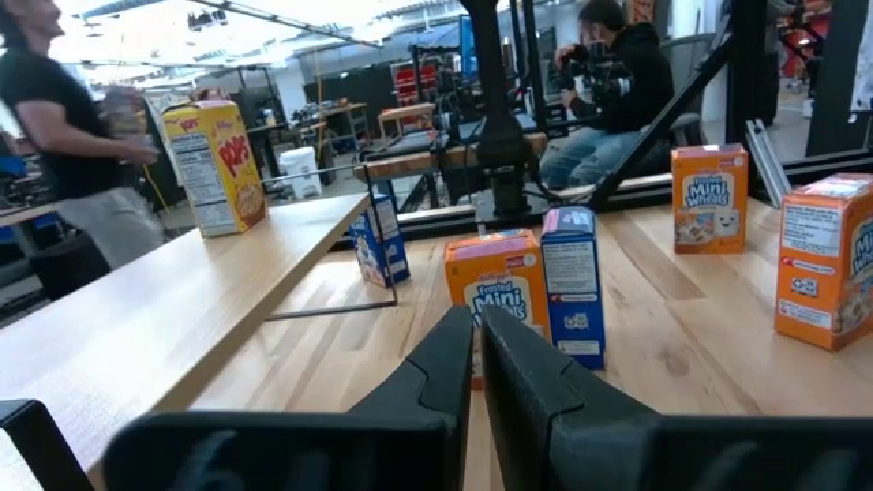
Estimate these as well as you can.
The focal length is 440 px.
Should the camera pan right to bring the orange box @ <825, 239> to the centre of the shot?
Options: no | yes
yes

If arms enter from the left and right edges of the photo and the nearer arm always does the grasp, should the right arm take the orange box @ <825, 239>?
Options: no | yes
yes

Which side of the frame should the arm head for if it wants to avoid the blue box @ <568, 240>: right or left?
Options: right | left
left

